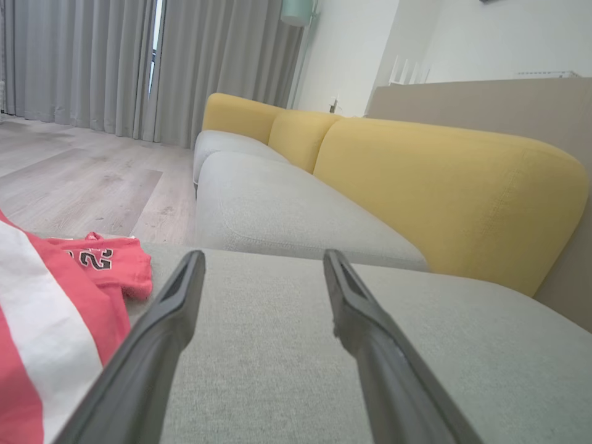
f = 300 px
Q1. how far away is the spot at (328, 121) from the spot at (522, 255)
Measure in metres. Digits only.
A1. 1.22

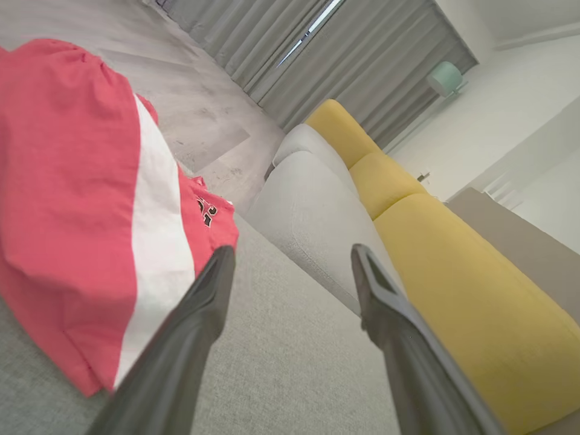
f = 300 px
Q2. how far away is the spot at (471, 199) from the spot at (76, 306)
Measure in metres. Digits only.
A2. 2.00

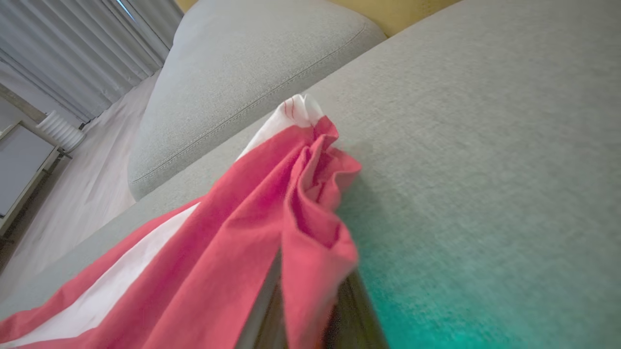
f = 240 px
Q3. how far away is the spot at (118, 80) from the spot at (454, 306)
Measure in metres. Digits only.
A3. 3.91

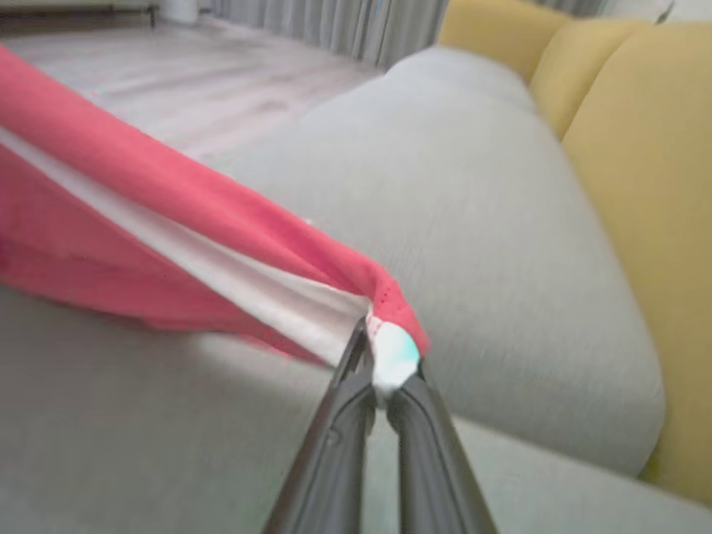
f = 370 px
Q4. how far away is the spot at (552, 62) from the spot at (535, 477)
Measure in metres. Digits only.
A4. 1.95

